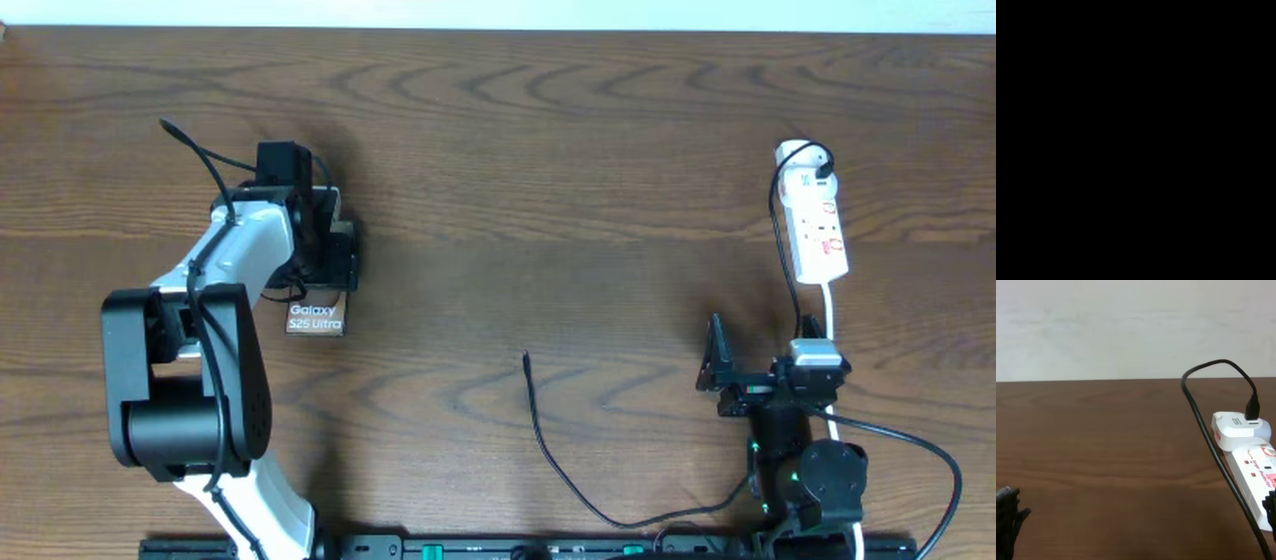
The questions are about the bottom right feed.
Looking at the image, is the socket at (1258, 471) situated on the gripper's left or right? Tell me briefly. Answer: The socket at (1258, 471) lies to the gripper's right.
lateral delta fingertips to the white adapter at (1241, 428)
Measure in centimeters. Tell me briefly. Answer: Measured left/right from the fingertips, the white adapter at (1241, 428) sits 13.6 centimetres to the right.
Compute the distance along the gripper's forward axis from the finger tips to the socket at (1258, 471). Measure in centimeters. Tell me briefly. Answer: The along-axis distance from the fingertips to the socket at (1258, 471) works out to 18.3 centimetres.
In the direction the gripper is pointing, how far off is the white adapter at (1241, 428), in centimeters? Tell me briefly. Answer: The gripper's remaining advance to be level with the white adapter at (1241, 428) is 23.0 centimetres.
